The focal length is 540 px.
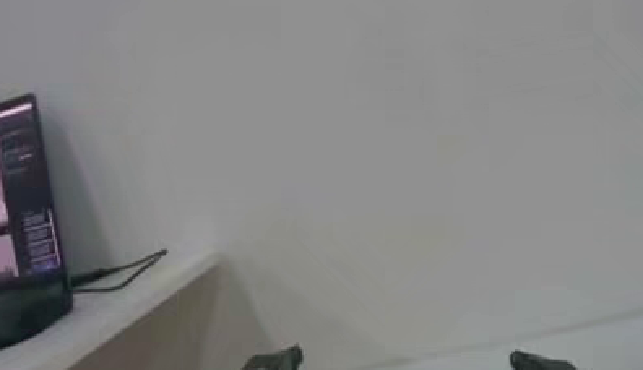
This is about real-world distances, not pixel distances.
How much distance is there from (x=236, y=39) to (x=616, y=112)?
0.454 meters

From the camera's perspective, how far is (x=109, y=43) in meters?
0.726

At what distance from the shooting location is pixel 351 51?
0.643 m

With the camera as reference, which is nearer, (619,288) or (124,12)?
(619,288)

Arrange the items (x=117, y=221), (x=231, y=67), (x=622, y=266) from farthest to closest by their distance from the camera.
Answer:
(x=117, y=221) → (x=231, y=67) → (x=622, y=266)

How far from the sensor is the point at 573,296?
0.602 m

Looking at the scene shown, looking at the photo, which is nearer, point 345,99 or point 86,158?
point 345,99

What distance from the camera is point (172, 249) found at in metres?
0.740

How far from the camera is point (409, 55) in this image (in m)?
0.625

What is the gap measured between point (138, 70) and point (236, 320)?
346mm

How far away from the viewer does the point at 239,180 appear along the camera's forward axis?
0.702 metres

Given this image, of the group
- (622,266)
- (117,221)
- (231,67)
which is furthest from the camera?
(117,221)

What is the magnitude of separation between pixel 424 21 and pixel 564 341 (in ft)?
1.324

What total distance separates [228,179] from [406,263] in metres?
0.252

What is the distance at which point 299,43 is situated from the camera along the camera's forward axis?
65.9cm

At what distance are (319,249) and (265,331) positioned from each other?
0.141 m

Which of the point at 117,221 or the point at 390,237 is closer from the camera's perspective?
the point at 390,237

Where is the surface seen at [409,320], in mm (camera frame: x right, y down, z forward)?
(113, 173, 663)

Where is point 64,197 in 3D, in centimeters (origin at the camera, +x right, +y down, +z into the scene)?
(-34.8, 1.9, 77.6)

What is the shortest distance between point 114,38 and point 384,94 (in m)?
0.352

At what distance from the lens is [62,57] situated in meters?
0.747

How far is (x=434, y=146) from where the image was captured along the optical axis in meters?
0.629

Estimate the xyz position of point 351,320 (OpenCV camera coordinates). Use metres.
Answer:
(0.040, 0.176, 0.684)
